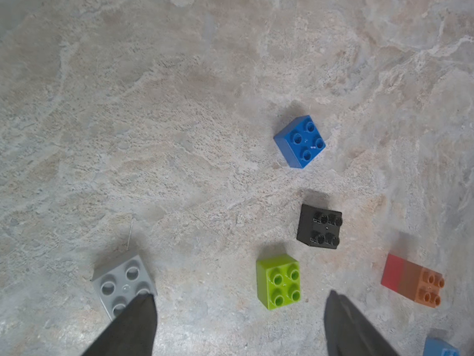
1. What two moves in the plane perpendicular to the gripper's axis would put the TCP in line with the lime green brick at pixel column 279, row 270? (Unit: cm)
Move the gripper 3.1 centimetres to the right and 9.7 centimetres down.
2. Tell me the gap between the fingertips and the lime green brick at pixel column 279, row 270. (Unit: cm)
14.1 centimetres.
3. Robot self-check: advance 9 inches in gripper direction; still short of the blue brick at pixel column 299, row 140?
no
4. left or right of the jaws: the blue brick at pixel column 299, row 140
Should be right.
